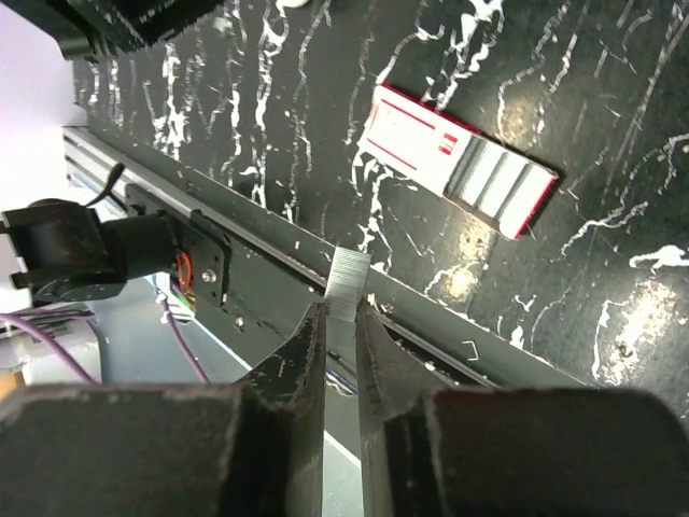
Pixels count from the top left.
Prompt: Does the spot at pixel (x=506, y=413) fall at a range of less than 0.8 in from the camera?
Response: No

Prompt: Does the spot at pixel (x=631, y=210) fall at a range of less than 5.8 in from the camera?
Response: No

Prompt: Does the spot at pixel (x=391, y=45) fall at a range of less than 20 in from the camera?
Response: Yes

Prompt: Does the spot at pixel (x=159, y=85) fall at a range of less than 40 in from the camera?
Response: Yes

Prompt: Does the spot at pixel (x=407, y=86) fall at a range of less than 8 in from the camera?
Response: No

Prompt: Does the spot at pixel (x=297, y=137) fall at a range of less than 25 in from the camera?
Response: Yes

